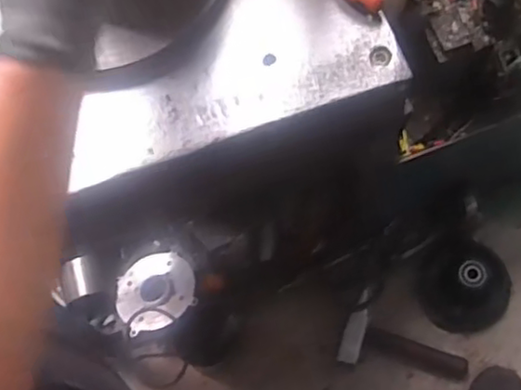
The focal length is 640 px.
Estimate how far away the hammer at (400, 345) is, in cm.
96.3
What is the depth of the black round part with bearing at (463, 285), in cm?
97.7
